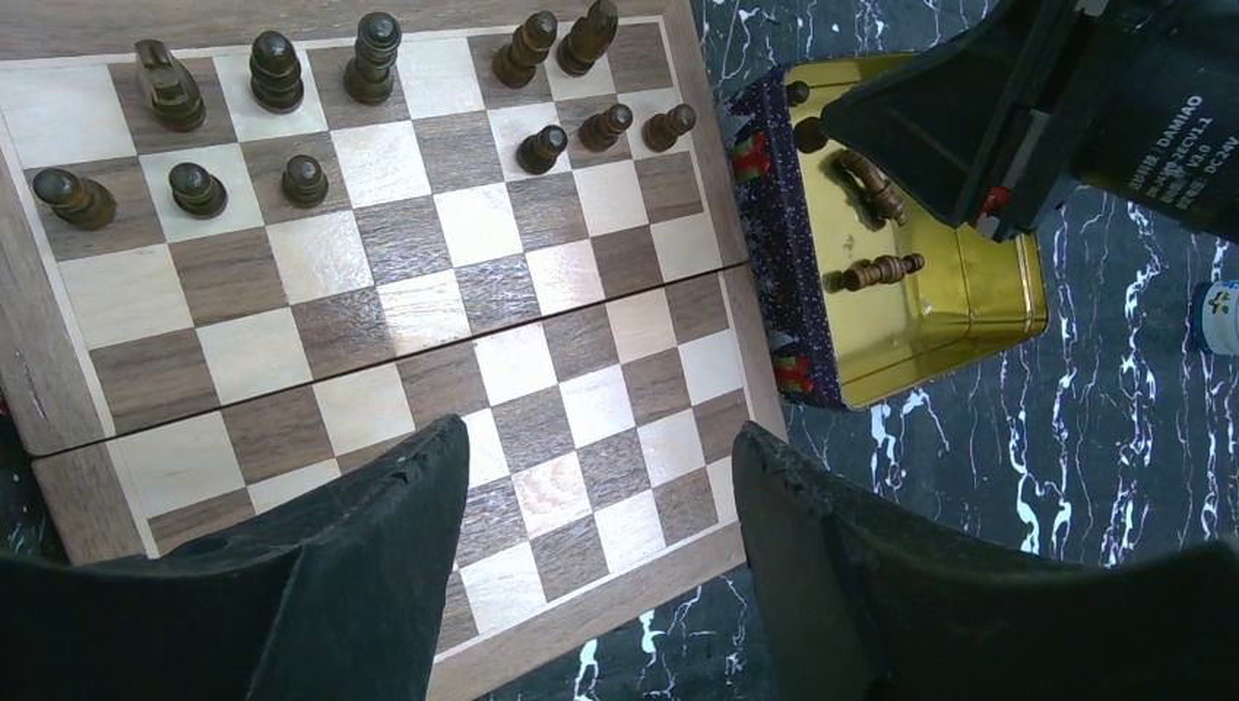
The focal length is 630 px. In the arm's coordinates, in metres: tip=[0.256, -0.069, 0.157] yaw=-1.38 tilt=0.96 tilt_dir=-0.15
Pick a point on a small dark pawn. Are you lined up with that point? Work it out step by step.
Small dark pawn: pixel (79, 197)
Going straight down, the gripper lands at: (474, 402)
Error right in the picture ≈ -0.123 m
Error up in the picture ≈ 0.064 m
Picture right, in the arm's axes = (cos(yaw), sin(yaw)) = (cos(-1.38), sin(-1.38)) = (0.190, -0.982)
Picture up, in the arm's axes = (-sin(yaw), cos(yaw)) = (0.982, 0.190)
Move = error right * picture right + error up * picture up = -0.123 * (0.190, -0.982) + 0.064 * (0.982, 0.190) = (0.039, 0.133) m
New position = tip + move = (0.256, -0.069) + (0.039, 0.133) = (0.295, 0.064) m
Distance to move = sqrt(0.039^2 + 0.133^2) = 0.139 m
Lined up (within 0.02 m)? 0.139 >= 0.02, so no
